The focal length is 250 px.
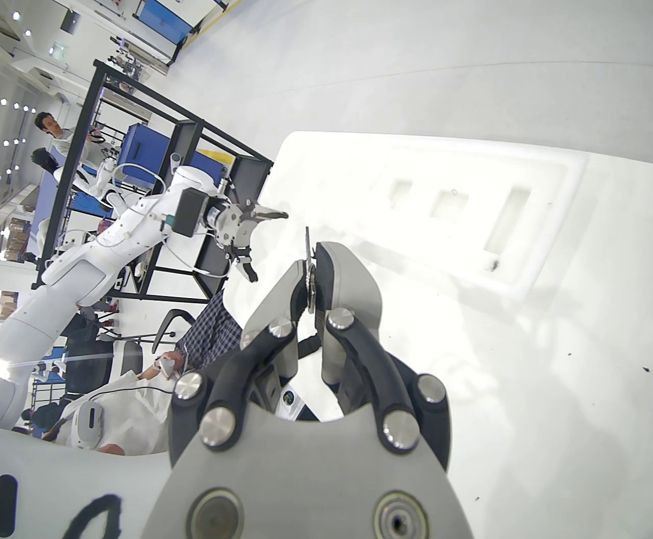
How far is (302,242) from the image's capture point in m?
0.623

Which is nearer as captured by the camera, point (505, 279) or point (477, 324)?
point (505, 279)

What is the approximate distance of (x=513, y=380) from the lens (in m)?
0.314

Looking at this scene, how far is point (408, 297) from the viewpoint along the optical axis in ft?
1.409

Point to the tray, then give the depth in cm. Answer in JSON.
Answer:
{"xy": [511, 287], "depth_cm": 31.1}

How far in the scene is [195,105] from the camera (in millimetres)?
3408

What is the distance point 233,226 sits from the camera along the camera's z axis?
0.428m

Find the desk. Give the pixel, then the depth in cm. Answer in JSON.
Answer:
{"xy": [511, 408], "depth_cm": 30.9}

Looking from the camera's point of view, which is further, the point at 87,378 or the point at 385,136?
the point at 87,378

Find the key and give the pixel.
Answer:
(308, 254)

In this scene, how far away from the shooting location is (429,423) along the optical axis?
0.061m

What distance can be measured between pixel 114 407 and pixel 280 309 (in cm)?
104.3

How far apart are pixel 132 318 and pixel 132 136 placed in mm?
2712

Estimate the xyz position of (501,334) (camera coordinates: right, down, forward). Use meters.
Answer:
(0.263, 0.110, 0.334)

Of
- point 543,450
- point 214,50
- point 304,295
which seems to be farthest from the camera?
point 214,50

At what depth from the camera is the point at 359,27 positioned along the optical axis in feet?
5.043

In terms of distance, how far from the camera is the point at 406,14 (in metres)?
1.302

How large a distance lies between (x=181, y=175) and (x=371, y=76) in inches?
55.24

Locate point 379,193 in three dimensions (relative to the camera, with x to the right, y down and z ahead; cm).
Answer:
(11.7, -12.5, 47.1)

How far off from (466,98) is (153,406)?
5.641ft
